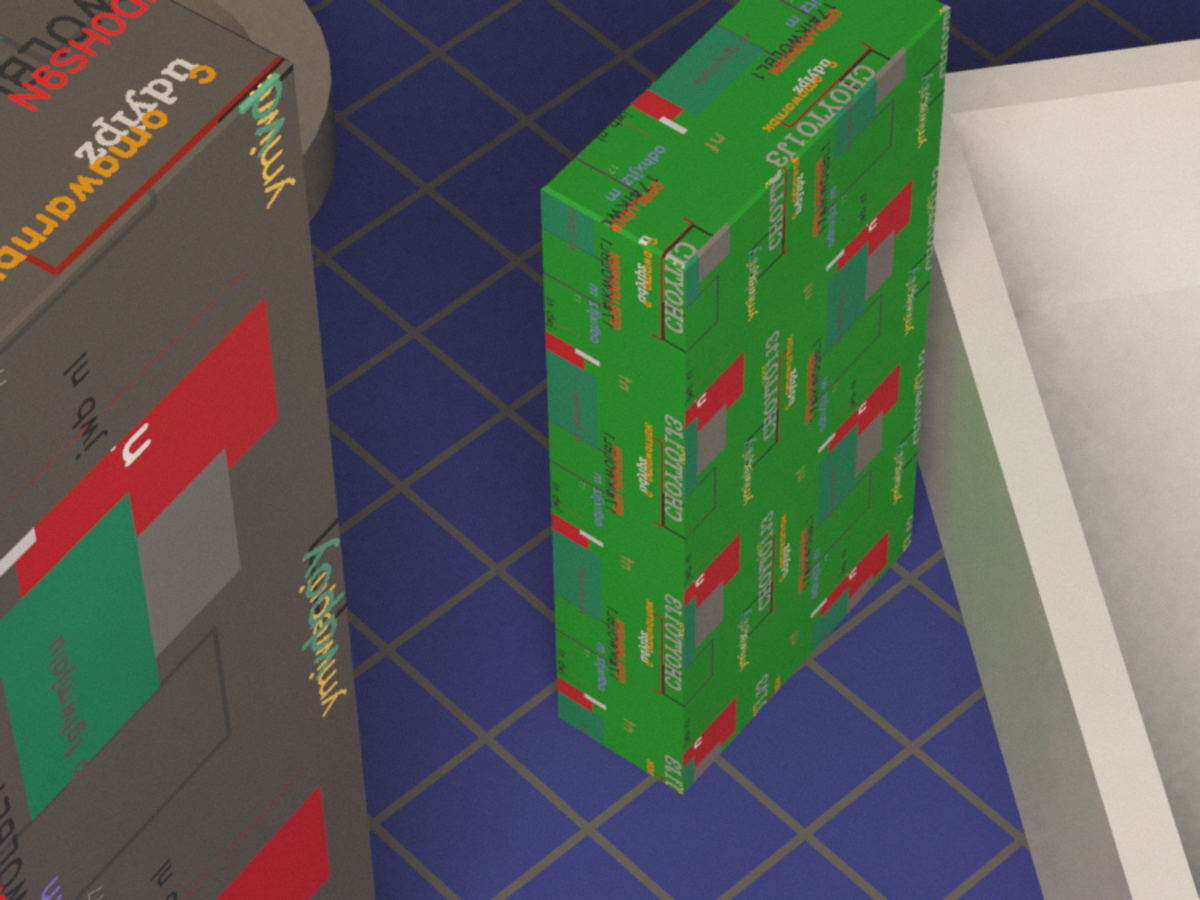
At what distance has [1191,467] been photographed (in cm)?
96.4

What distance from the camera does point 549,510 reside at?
96.2 centimetres

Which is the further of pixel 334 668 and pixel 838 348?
pixel 838 348

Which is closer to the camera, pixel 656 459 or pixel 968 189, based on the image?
pixel 656 459

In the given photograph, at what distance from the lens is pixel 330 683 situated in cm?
74.3

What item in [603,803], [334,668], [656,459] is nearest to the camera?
[334,668]

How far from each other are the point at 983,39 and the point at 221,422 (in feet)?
1.434

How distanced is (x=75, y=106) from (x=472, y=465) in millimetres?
357

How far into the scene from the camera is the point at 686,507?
833 mm

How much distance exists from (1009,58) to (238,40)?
1.486ft

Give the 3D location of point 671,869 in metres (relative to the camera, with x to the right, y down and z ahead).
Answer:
(0.015, 0.091, 0.899)

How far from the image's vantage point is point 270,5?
3.391 ft

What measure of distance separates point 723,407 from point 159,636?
0.179 m

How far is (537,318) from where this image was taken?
3.279ft

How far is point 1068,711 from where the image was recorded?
83.9cm

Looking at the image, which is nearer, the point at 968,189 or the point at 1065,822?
the point at 1065,822

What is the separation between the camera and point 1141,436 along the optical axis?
970 mm

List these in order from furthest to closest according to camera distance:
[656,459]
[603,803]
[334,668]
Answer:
[603,803], [656,459], [334,668]

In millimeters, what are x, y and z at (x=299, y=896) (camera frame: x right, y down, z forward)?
(-56, 83, 774)

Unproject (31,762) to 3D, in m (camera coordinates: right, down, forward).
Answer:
(-0.090, 0.050, 0.660)

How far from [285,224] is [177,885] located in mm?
138

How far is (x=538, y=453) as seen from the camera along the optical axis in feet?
3.192

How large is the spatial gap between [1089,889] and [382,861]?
6.20 inches
